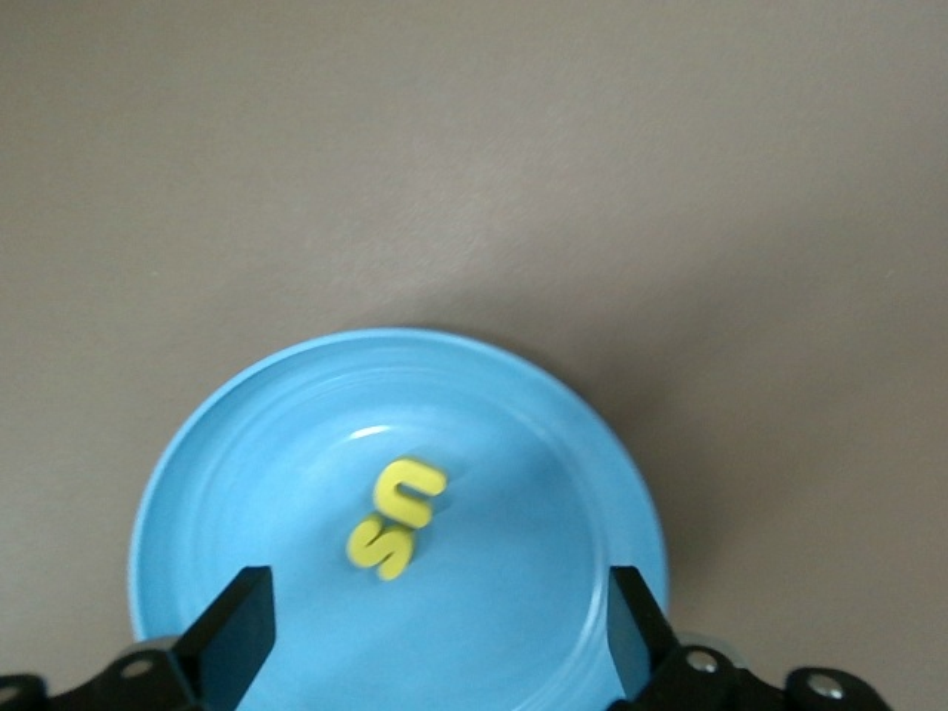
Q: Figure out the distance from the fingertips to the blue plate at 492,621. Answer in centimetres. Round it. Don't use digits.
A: eight centimetres
